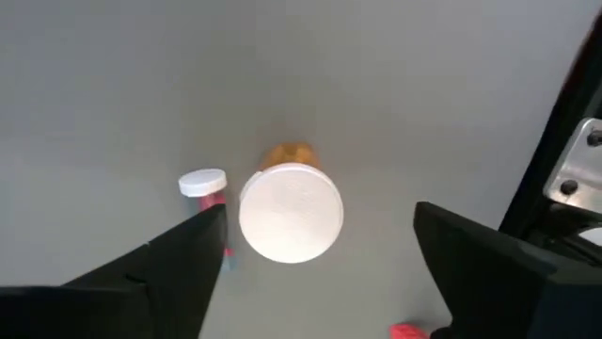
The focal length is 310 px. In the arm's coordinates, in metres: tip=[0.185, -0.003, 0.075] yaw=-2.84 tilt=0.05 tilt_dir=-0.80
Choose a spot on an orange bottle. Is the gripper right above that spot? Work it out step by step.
Orange bottle: pixel (289, 209)
Where the gripper would land: (324, 197)
Offset right in the image ≈ -0.015 m
Offset up in the image ≈ -0.006 m
Image right, in the arm's axes = (cos(yaw), sin(yaw)) = (cos(-2.84), sin(-2.84)) = (-0.955, -0.297)
Image up, in the arm's axes = (-sin(yaw), cos(yaw)) = (0.297, -0.955)
Move = offset right × image right + offset up × image up = -0.015 × (-0.955, -0.297) + (-0.006) × (0.297, -0.955) = (0.013, 0.010) m
New position = tip + move = (0.185, -0.003) + (0.013, 0.010) = (0.198, 0.007) m
Length of the move = √(0.013² + 0.010²) = 0.016 m
Lined up (within 0.02 m)? 0.016 < 0.02, so yes
